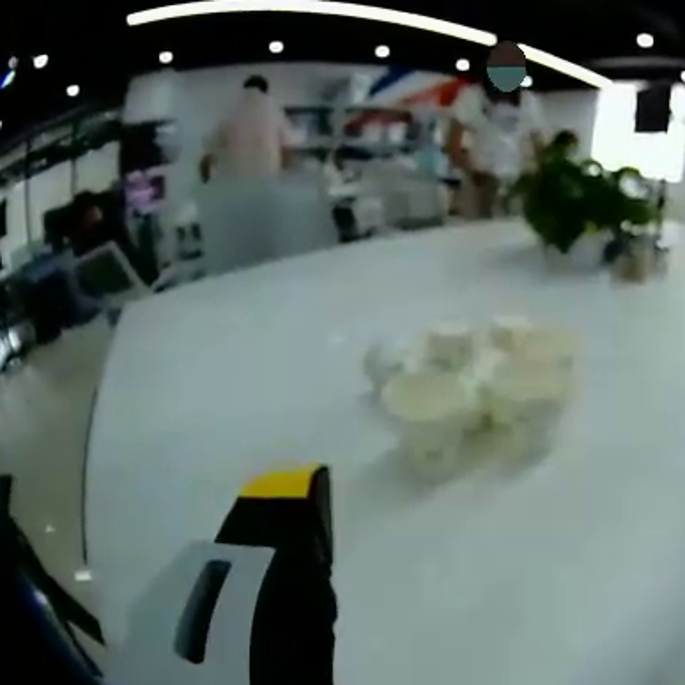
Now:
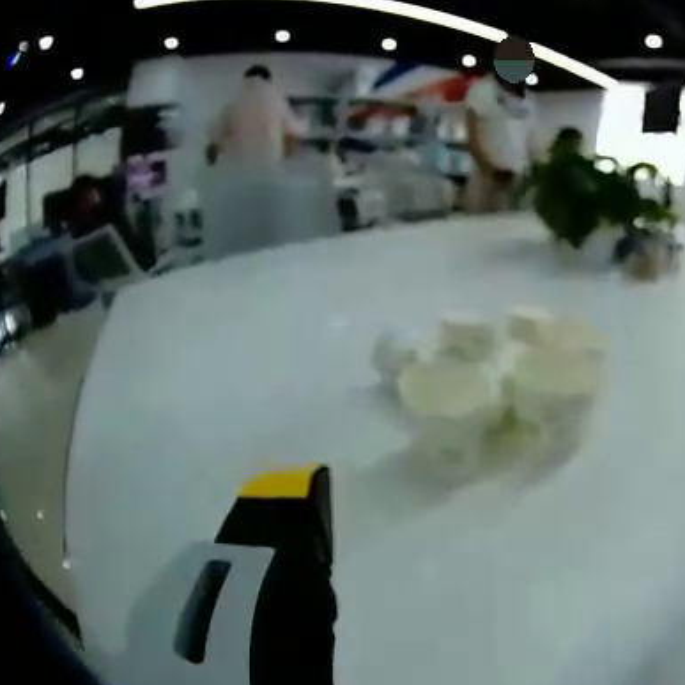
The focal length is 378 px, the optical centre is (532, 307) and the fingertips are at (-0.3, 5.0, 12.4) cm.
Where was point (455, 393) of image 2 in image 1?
[434, 401]
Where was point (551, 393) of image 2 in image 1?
[523, 400]
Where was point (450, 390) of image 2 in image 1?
[430, 398]
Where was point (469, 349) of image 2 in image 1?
[454, 358]
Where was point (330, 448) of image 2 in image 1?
[325, 453]
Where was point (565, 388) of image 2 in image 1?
[534, 395]
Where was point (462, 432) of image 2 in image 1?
[444, 435]
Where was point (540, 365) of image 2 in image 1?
[515, 373]
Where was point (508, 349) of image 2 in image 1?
[487, 358]
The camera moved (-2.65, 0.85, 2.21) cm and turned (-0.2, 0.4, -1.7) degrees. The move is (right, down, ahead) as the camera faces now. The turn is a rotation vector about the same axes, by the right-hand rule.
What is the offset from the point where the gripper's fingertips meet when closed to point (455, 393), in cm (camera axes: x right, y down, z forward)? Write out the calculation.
Same point in image 1: (434, 401)
Lens distortion: too large to triangulate
Estimated depth ≈ 26.9 cm
Right of the camera ≈ -5.7 cm
Down from the camera ≈ 6.3 cm
Offset = (right, down, depth) - fingertips = (-5.7, 6.3, 26.9) - (-0.3, 5.0, 12.4) = (-5.4, 1.3, 14.5) cm
If I closed now, would that point be between the fingertips? no
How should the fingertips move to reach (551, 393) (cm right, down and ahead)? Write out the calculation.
Same point in image 1: (523, 400)
Lens distortion: small
With the camera's turn undone = (523, 400) rotated by (0.2, -0.4, 1.7) degrees = (518, 398)
Disparity in x = 518 - 551 = -33 px
Pixels from centre = 518 - 532 = -14 px
Depth = (focal length * move right - pixels from centre * move ahead) / disparity = (378 * (-2.65) - (-14) * 2.21) / (-33) = (-1001.7 - (-30.94)) / (-33) = -970.76 / (-33) = 29.4 cm
Right of the camera = (x - centre x) * depth / focal length = (551 - 532) * 29.4 / 378 = 1.5 cm
Down from the camera = (y - centre y) * depth / focal length = (393 - 307) * 29.4 / 378 = 6.7 cm
Offset = (right, down, depth) - fingertips = (1.5, 6.7, 29.4) - (-0.3, 5.0, 12.4) = (1.8, 1.7, 17.0) cm
If I closed now, would that point be between the fingertips? no
